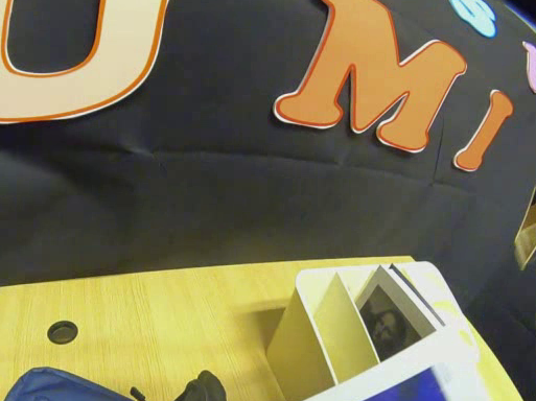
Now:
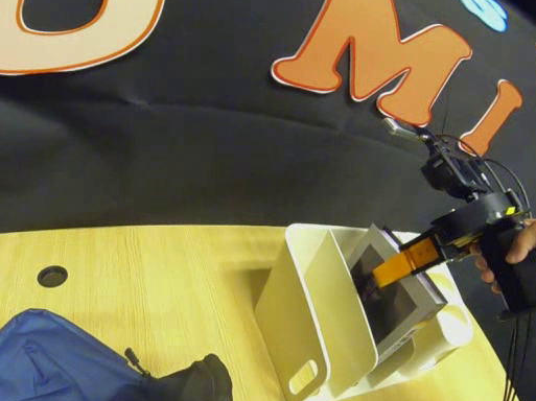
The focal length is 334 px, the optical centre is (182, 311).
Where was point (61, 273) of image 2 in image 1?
[70, 328]
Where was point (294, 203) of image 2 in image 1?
[296, 240]
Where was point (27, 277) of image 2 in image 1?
[37, 334]
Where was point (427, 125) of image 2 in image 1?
[425, 148]
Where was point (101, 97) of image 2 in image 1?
[101, 146]
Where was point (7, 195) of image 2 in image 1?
[9, 249]
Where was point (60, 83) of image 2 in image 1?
[56, 131]
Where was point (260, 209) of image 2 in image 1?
[264, 249]
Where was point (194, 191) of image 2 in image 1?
[198, 236]
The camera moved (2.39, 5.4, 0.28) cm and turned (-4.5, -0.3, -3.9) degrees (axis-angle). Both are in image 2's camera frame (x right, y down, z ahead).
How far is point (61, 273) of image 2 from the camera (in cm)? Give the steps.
In image 1: (70, 328)
Lens distortion: too large to triangulate
Depth ≈ 61.4 cm
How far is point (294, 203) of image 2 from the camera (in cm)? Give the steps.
In image 1: (296, 240)
Lens distortion: too large to triangulate
Depth ≈ 66.7 cm
